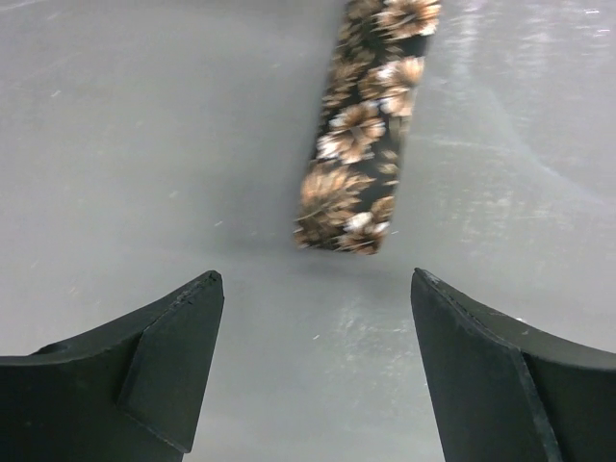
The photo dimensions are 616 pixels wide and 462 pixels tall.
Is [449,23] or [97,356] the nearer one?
[97,356]

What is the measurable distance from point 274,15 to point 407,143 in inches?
3.30

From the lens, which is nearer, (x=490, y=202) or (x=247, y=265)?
(x=490, y=202)

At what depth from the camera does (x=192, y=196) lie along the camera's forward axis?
191 mm

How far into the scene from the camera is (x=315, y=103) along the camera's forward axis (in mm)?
174

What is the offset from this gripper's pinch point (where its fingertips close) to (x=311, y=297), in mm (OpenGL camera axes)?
(-2, -15, -42)

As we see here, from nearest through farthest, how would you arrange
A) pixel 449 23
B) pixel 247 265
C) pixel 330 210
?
pixel 330 210
pixel 449 23
pixel 247 265

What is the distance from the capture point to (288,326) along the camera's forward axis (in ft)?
0.644

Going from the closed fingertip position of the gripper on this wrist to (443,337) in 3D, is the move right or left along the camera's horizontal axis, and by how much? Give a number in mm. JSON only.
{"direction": "right", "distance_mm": 37}

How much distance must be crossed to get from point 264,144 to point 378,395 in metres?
0.140

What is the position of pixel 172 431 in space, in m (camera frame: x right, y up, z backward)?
(-0.037, -0.053, -0.099)

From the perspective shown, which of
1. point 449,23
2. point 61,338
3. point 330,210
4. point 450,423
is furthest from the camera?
point 61,338

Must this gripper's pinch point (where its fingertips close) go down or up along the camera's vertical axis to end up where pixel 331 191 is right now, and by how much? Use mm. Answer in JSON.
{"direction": "up", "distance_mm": 34}

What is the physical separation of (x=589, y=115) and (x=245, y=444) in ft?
0.780

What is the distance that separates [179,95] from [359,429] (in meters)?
0.196

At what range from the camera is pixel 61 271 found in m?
0.212

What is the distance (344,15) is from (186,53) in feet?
0.251

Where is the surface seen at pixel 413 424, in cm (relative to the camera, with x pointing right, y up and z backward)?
(5.3, -10.1, -19.5)

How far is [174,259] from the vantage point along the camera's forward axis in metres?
0.199

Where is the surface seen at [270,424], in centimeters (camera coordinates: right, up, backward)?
(-2.4, -10.8, -20.9)

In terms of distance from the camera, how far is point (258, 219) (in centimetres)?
18.8

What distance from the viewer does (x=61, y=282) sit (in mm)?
214

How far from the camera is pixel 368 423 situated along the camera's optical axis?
199 millimetres

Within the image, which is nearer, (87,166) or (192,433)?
(192,433)

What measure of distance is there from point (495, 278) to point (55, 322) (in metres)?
0.244

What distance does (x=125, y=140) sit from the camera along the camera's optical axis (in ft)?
0.629

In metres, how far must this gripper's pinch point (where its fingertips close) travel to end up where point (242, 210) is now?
0.061
